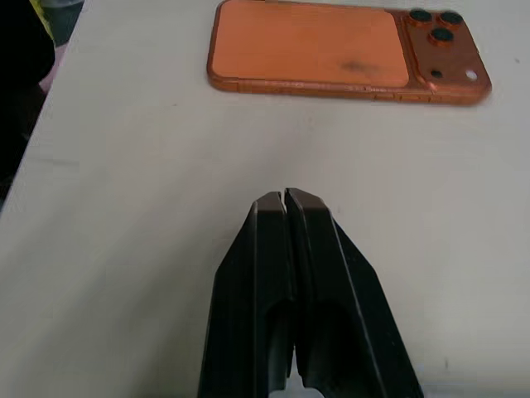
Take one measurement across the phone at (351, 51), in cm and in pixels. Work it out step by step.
Actual span ≈ 13.2 cm
Edge pixels: (211, 44), (480, 58)
Span in pixels = √((480 − 211)² + (58 − 44)²) = 269 px
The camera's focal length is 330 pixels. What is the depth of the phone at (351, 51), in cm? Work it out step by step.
Distance from the camera = focal length × actual span / span in pixels = 330 × 13.2 / 269 = 16.2 cm
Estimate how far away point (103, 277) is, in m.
0.105
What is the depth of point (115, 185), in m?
0.123
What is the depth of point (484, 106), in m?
0.153
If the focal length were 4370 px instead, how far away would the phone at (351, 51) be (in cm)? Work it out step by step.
Distance from the camera = focal length × actual span / span in pixels = 4370 × 13.2 / 269 = 214.4 cm
